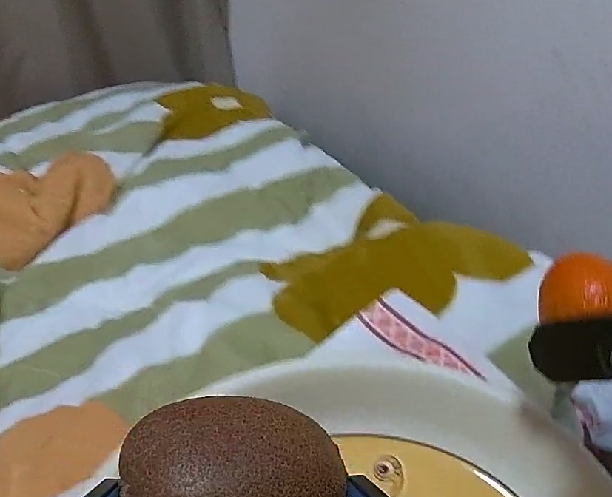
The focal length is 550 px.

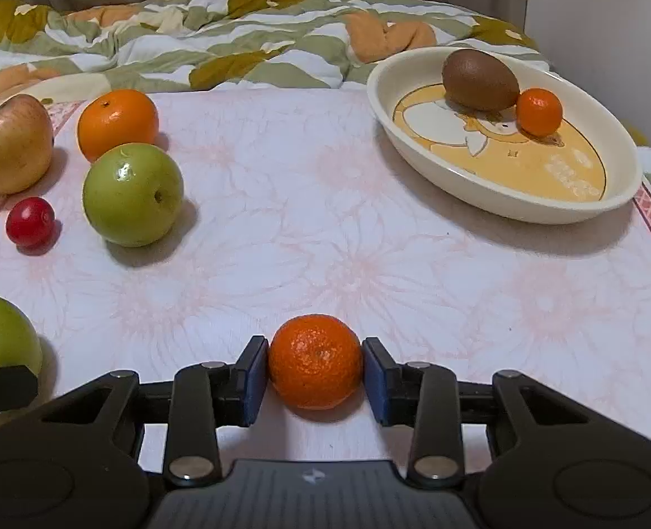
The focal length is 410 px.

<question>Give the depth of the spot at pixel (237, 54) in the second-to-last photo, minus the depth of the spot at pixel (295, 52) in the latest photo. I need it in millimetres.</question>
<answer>506 mm.</answer>
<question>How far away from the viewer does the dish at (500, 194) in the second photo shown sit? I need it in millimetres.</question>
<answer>190 mm.</answer>
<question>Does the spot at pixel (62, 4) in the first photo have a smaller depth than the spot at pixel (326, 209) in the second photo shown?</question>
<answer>No.</answer>
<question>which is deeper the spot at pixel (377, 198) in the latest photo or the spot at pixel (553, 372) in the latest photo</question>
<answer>The spot at pixel (377, 198) in the latest photo.</answer>
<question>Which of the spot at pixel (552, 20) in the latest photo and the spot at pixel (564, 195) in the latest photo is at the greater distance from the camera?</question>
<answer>The spot at pixel (552, 20) in the latest photo.</answer>
